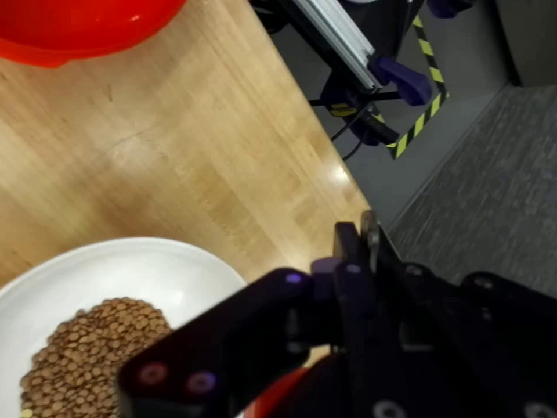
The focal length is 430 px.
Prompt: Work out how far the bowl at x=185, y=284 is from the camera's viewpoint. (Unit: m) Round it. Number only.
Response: 0.27

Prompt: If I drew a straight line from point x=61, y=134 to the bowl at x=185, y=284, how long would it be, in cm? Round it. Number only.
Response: 12

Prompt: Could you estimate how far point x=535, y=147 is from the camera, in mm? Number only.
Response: 2382

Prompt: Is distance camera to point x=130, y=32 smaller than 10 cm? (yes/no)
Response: No

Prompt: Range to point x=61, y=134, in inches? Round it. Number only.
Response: 10

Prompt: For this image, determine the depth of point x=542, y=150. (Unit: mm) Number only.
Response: 2425

